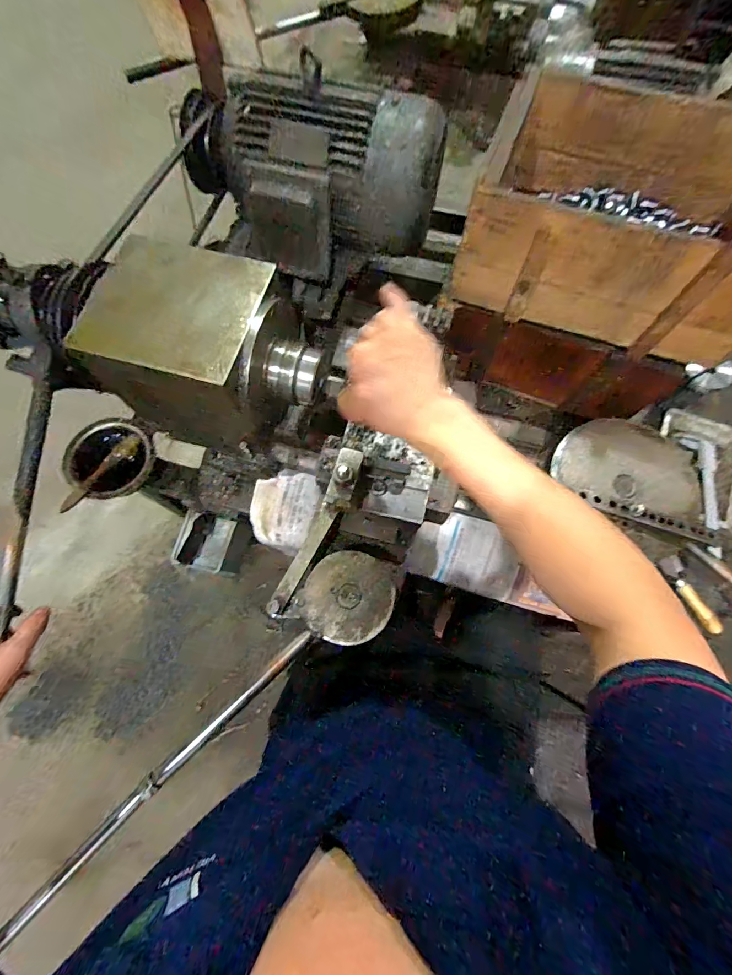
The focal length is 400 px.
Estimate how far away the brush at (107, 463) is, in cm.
61.9
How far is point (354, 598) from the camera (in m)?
0.442
